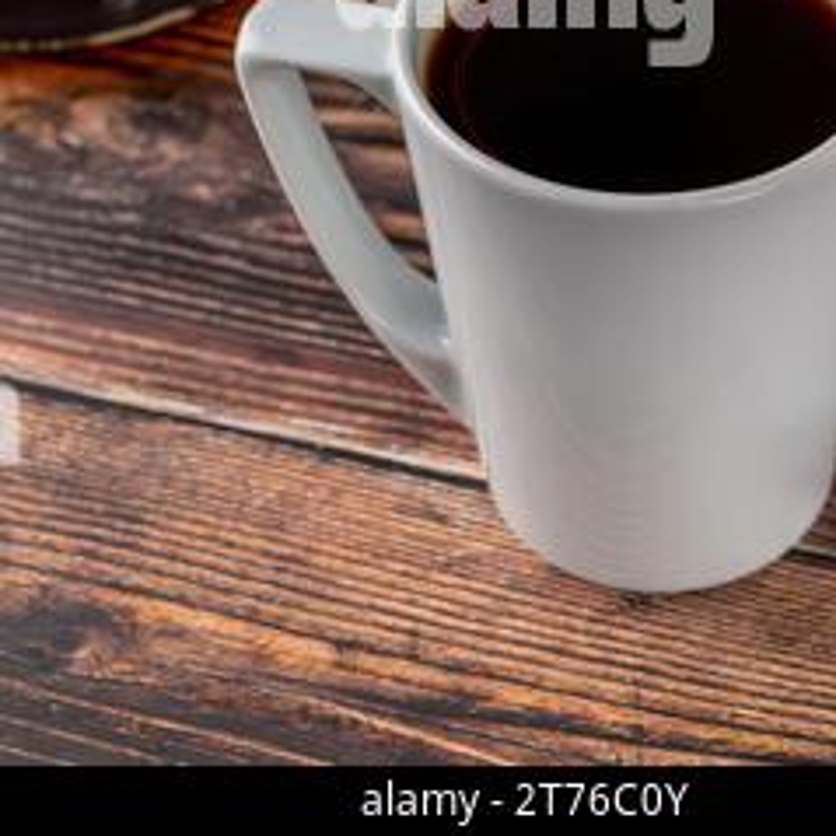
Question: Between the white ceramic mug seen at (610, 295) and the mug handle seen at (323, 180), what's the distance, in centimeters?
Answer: 7.8

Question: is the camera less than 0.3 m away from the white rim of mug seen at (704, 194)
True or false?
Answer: False.

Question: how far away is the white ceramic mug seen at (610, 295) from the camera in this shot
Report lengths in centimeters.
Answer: 74.8

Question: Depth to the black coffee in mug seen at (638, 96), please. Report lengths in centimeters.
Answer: 77.9

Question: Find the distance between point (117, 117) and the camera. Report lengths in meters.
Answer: 0.917

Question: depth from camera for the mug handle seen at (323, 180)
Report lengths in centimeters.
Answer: 80.4

